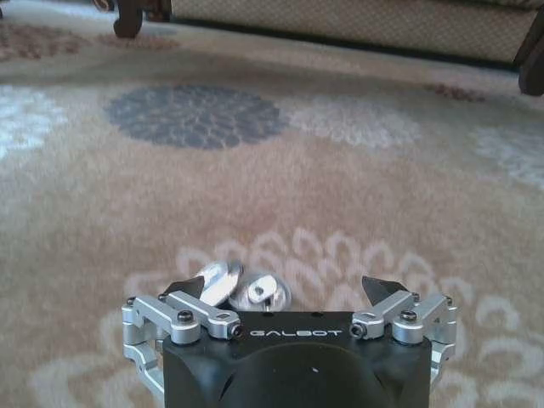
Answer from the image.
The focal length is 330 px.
Please tell me the depth of the surface at (144,241) as seen from the camera.
Options: 36.1 cm | 64.0 cm
=> 36.1 cm
closest to cam between the surface at (74,143) and the surface at (373,16)?
Options: the surface at (74,143) | the surface at (373,16)
=> the surface at (74,143)
Depth to the surface at (496,59), please.
Options: 43.5 cm | 154.7 cm | 101.3 cm | 66.4 cm
=> 154.7 cm
Tell me the distance between the camera and the surface at (156,238).
Options: 73.4 cm | 36.7 cm
=> 36.7 cm
In this picture, how far from the camera is the surface at (438,72)?
Options: 63.2 cm | 137.6 cm | 299.5 cm | 29.1 cm
=> 137.6 cm
Please determine how far apart the surface at (144,241) and the surface at (301,209) are.
Options: 40.1 cm | 9.8 cm | 19.9 cm
=> 19.9 cm
The surface at (156,238) from the surface at (438,72), distance?
Options: 143.5 cm | 224.8 cm
=> 143.5 cm
